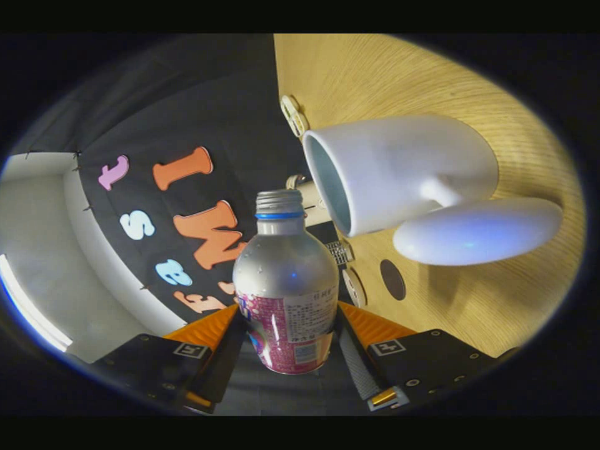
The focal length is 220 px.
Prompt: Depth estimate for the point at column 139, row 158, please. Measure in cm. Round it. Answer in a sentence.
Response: It's about 58 centimetres away.

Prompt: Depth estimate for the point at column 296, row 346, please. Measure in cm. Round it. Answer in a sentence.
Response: It's about 10 centimetres away.

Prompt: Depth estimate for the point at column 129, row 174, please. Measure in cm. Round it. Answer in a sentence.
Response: It's about 60 centimetres away.

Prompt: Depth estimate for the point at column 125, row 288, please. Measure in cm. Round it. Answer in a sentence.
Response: It's about 93 centimetres away.

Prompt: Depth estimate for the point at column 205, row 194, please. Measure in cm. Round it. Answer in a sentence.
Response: It's about 66 centimetres away.

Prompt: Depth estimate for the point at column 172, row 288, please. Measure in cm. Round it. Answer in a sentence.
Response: It's about 84 centimetres away.

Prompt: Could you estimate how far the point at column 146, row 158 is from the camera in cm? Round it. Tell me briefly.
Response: 59 centimetres, roughly.

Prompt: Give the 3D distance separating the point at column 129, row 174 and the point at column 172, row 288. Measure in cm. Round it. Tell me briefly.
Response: approx 72 centimetres

